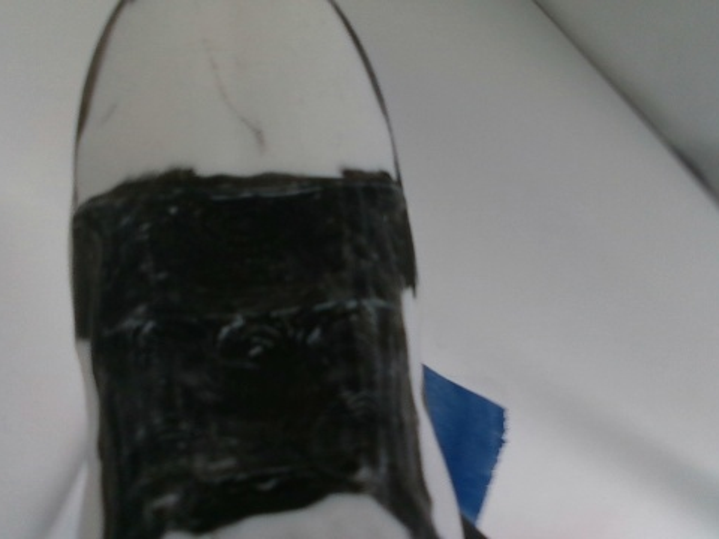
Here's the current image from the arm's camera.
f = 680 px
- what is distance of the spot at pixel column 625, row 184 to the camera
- 35.3 centimeters
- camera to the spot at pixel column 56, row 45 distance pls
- 22.6 centimeters
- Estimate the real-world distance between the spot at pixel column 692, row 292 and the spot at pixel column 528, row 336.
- 12.0 centimeters
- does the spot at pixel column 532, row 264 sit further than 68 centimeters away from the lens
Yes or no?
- no
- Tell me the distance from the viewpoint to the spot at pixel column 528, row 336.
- 33.0 centimeters
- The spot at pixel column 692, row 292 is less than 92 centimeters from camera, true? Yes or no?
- yes
